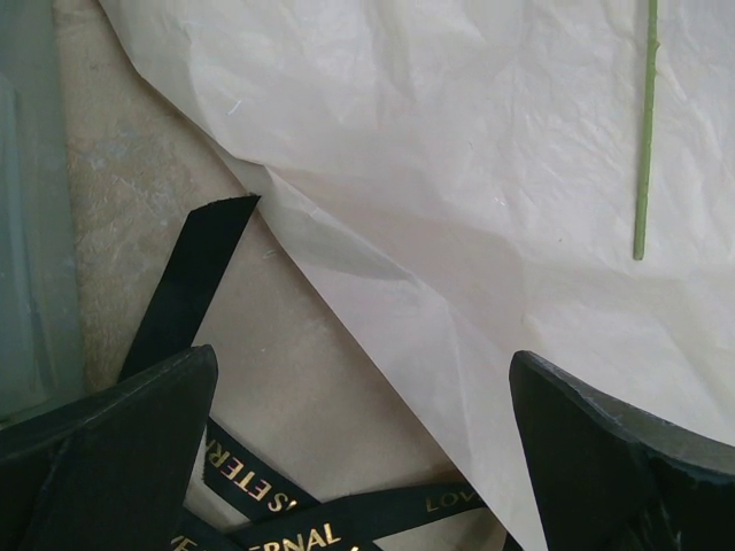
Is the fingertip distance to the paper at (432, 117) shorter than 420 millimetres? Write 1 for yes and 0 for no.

1

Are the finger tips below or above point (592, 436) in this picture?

above

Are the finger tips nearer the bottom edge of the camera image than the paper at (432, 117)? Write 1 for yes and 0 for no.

1

